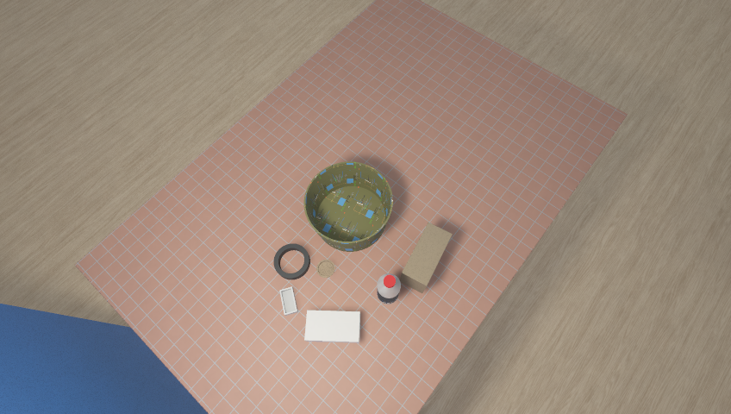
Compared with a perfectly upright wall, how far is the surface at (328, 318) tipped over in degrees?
90

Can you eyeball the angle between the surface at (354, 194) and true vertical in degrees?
90

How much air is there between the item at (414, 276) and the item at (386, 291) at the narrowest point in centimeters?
1.8

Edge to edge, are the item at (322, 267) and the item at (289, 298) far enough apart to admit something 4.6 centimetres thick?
Yes

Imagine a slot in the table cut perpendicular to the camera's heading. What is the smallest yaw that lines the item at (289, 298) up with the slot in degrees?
74

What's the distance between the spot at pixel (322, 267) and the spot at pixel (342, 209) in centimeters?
19.3

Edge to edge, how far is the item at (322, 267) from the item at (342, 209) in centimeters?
3.9

